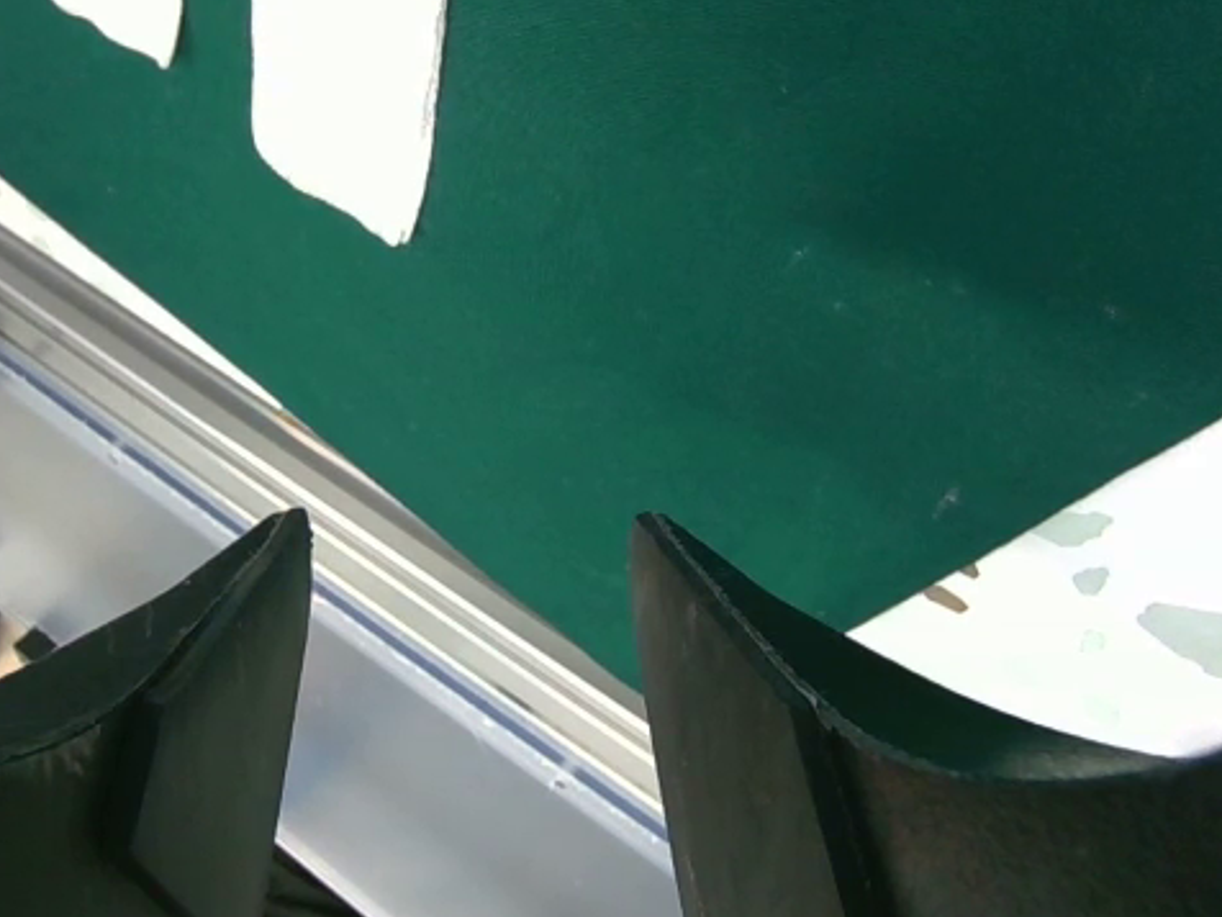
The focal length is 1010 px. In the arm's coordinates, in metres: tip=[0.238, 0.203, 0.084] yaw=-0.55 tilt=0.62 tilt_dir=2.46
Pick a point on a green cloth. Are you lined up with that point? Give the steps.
Green cloth: pixel (848, 232)
Going straight down, the gripper lands at: (697, 264)
Error right in the picture ≈ 0.025 m
Error up in the picture ≈ 0.018 m
Picture right, in the arm's axes = (cos(yaw), sin(yaw)) = (cos(-0.55), sin(-0.55)) = (0.853, -0.523)
Picture up, in the arm's axes = (-sin(yaw), cos(yaw)) = (0.523, 0.853)
Move = error right * picture right + error up * picture up = 0.025 * (0.853, -0.523) + 0.018 * (0.523, 0.853) = (0.031, 0.002) m
Goal = tip + move = (0.238, 0.203) + (0.031, 0.002) = (0.269, 0.205) m
Distance to move = sqrt(0.031^2 + 0.002^2) = 0.031 m
Lined up (within 0.02 m)? 0.031 >= 0.02, so no
